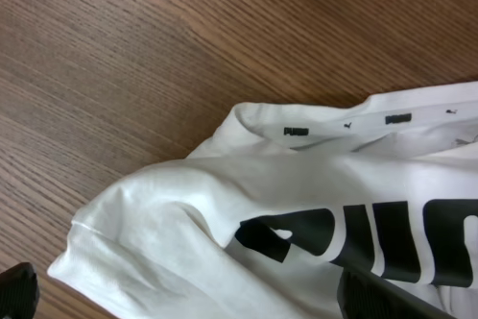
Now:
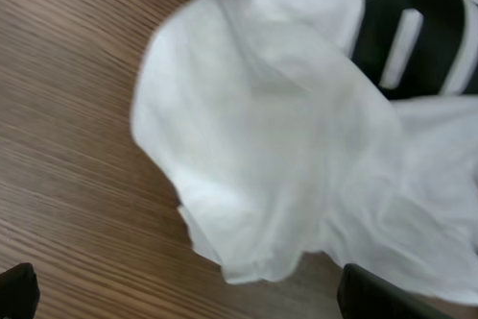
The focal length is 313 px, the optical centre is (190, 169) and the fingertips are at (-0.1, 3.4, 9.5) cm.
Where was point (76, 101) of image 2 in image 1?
[158, 80]
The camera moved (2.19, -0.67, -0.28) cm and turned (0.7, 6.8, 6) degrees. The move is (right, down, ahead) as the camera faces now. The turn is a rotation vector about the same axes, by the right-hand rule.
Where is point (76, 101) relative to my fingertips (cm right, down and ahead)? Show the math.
In image 1: (158, 80)
Lens distortion: small
Corrected for the turn = (158, 80) rotated by (-0.7, -6.8, -6) degrees = (111, 88)
Parallax in x = 111 - 76 = 35 px
Pixels from centre = 111 - 190 = -79 px
Depth = (focal length * move right - pixels from centre * move ahead) / parallax = (313 * 2.19 - (-79) * (-0.28)) / 35 = (685.47 - 22.12) / 35 = 663.35 / 35 = 19.0 cm
Right of the camera = (x - centre x) * depth / focal length = (76 - 190) * 19.0 / 313 = -6.9 cm
Down from the camera = (y - centre y) * depth / focal length = (101 - 169) * 19.0 / 313 = -4.1 cm
From the fingertips = (right, down, depth) - fingertips = (-6.9, -4.1, 19.0) - (-0.1, 3.4, 9.5) = (-6.8, -7.5, 9.5) cm
Between the fingers? no
